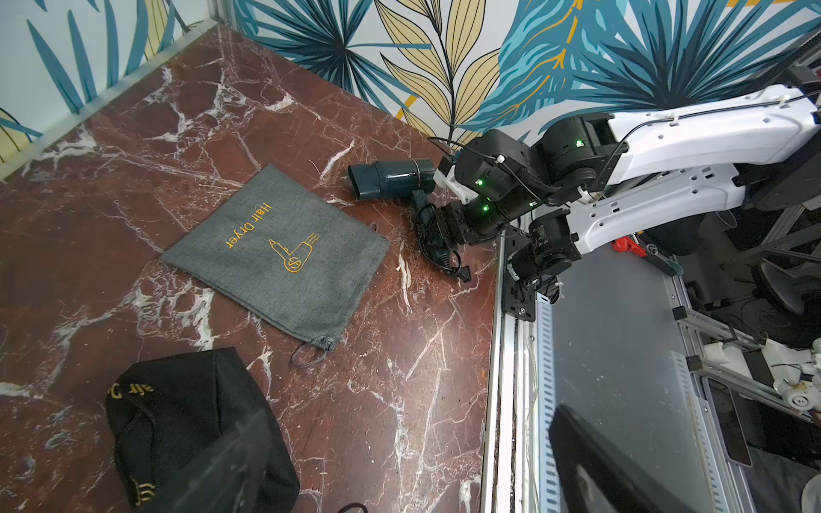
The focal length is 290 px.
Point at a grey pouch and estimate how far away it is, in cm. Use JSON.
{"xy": [278, 250], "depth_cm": 44.0}
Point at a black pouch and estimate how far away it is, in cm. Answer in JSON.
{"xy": [178, 399], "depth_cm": 25.1}
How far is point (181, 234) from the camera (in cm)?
40.3
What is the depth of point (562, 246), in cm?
46.9
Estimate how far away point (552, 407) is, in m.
0.495
